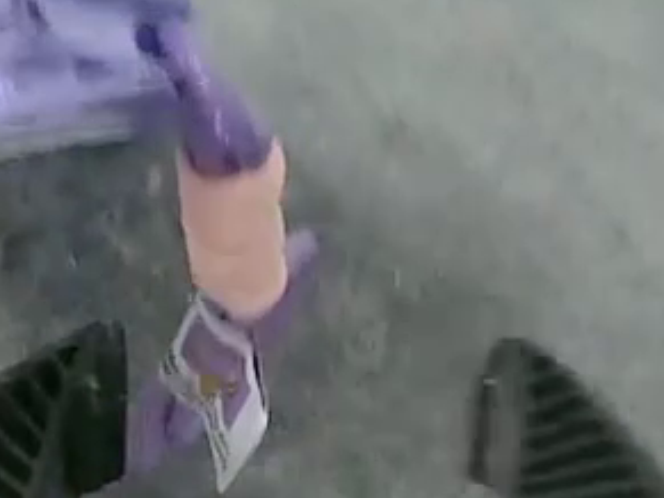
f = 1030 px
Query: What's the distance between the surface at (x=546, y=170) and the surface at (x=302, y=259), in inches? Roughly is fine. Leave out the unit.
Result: 3
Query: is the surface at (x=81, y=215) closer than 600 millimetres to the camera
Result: Yes.
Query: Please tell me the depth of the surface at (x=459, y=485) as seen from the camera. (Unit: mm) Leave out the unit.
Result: 260
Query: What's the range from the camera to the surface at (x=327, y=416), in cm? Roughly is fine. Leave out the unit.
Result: 26
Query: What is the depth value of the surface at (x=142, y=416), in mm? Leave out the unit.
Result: 259
